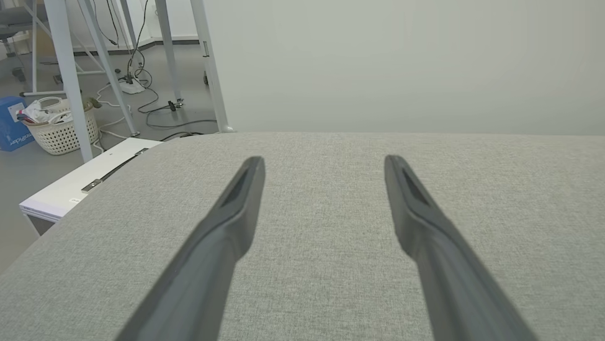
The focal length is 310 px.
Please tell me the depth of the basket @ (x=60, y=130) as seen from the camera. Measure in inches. Roughly 48.5 inches from the viewpoint.
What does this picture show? Two grey gripper fingers reach over an empty, grey cloth-like surface, with a pale panel behind it and a basket, cables and metal legs on the floor to the left.
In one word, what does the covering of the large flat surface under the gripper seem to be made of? Fabric
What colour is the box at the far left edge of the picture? Blue
